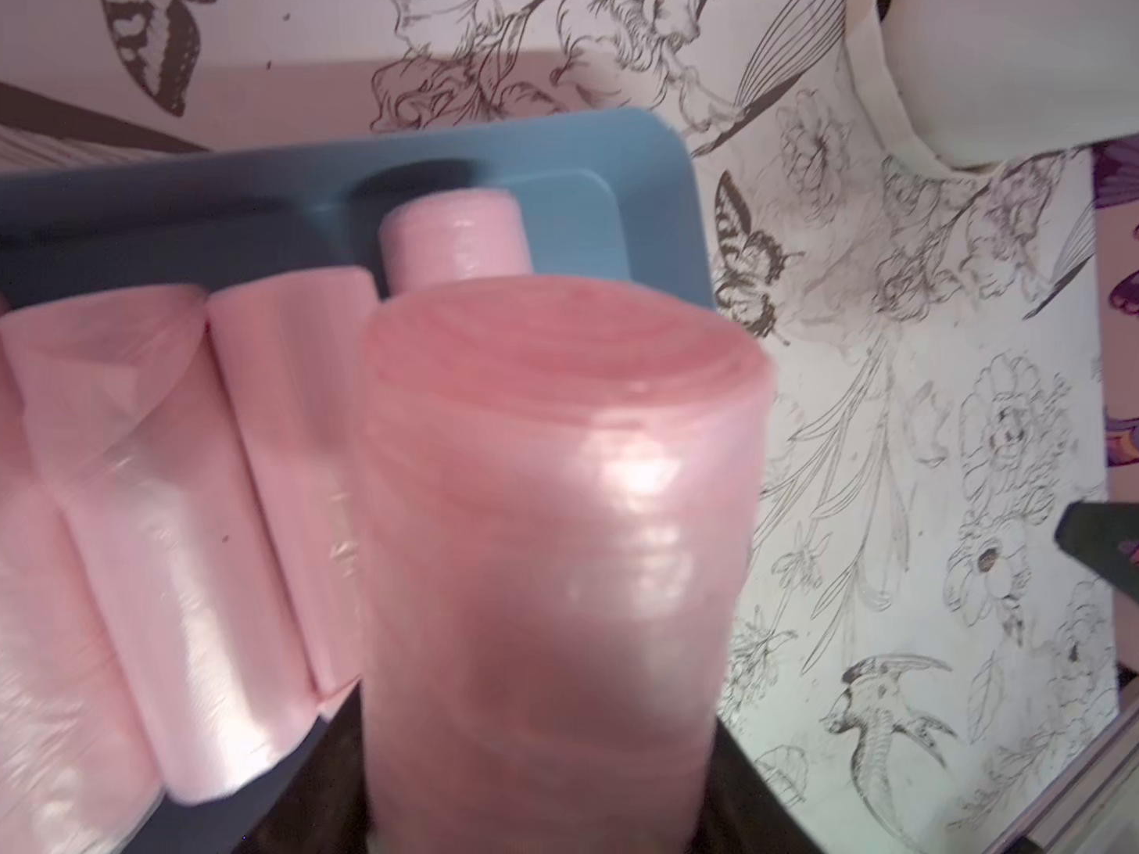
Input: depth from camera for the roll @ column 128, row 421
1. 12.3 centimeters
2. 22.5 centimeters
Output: 1.
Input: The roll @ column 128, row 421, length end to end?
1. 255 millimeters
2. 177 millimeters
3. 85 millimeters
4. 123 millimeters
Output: 4.
